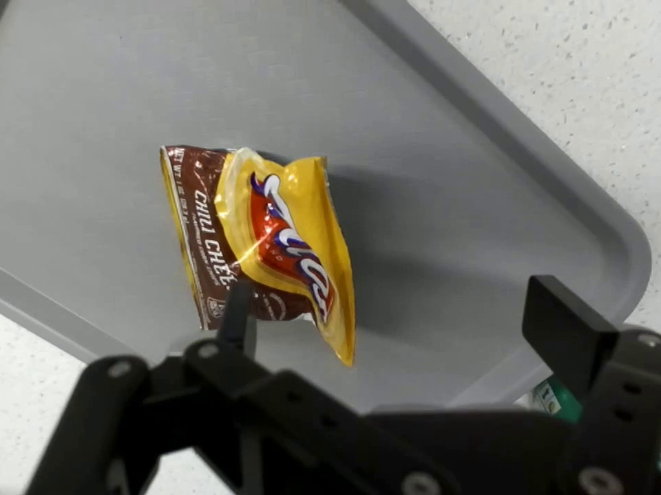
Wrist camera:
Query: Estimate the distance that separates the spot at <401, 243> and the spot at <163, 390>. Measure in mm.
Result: 233mm
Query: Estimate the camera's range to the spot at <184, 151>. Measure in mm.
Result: 276mm
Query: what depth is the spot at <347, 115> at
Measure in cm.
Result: 28.4cm
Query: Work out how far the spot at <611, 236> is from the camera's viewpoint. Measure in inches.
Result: 12.3in
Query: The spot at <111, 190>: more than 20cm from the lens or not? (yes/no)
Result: yes
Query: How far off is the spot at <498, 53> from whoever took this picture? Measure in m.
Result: 0.273m
